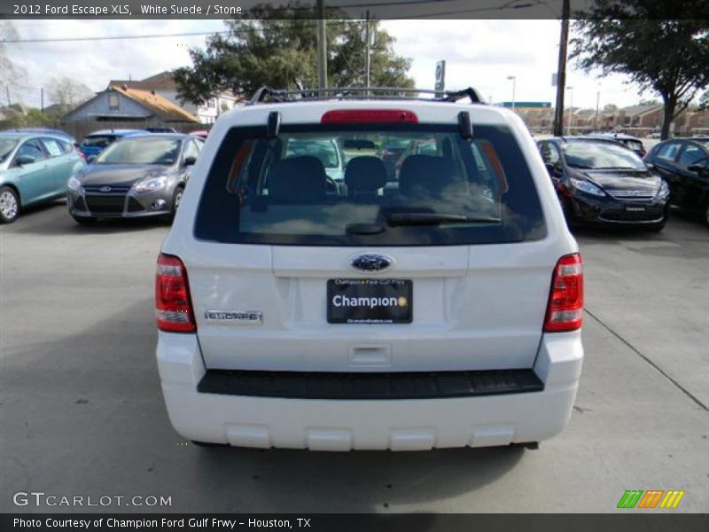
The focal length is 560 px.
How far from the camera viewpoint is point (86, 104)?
62.7 metres

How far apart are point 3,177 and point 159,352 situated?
32.3 ft

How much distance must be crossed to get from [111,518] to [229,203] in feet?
5.36

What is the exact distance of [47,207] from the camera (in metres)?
12.3

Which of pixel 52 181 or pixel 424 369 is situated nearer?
pixel 424 369

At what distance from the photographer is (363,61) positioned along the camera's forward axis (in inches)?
1858

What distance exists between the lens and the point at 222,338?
8.07 feet

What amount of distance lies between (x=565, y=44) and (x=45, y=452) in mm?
21096

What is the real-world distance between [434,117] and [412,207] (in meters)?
0.41

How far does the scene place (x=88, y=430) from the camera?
3.44 meters

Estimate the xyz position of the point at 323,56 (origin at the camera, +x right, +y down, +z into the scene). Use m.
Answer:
(-1.17, -7.78, 20.91)

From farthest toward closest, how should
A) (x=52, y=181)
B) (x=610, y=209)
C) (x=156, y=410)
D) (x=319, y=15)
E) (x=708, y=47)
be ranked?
1. (x=319, y=15)
2. (x=708, y=47)
3. (x=52, y=181)
4. (x=610, y=209)
5. (x=156, y=410)

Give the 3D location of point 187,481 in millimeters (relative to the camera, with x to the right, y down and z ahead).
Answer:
(-877, 1128, 2957)

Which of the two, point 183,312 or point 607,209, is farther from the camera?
point 607,209

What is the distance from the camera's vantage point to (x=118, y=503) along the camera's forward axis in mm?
2801

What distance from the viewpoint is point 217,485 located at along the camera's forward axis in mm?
2936

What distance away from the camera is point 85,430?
344 cm

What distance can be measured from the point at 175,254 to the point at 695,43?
63.4 feet

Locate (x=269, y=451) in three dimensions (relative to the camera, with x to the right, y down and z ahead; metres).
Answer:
(-0.48, 1.06, 3.22)

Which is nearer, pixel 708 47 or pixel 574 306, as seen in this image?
pixel 574 306

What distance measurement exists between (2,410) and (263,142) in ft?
8.90

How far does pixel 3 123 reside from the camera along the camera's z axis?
41.3 metres

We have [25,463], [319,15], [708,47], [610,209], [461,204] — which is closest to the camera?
[461,204]
